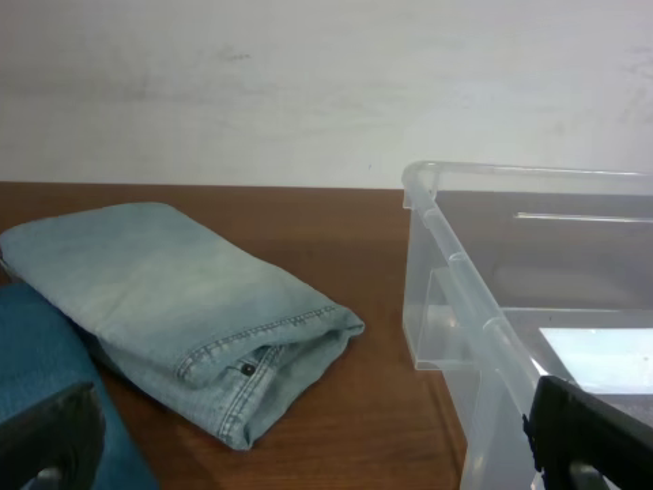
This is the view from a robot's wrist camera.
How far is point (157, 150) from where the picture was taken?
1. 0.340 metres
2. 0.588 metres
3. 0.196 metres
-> 2. 0.588 metres
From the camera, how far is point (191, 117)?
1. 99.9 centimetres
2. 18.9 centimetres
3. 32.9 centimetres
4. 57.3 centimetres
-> 4. 57.3 centimetres
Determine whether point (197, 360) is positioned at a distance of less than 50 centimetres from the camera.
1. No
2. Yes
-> 2. Yes
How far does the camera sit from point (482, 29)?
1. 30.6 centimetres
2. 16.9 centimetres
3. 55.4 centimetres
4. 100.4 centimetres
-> 3. 55.4 centimetres
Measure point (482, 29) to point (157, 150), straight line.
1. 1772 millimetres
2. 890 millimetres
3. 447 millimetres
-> 3. 447 millimetres
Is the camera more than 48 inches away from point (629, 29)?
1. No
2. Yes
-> 1. No
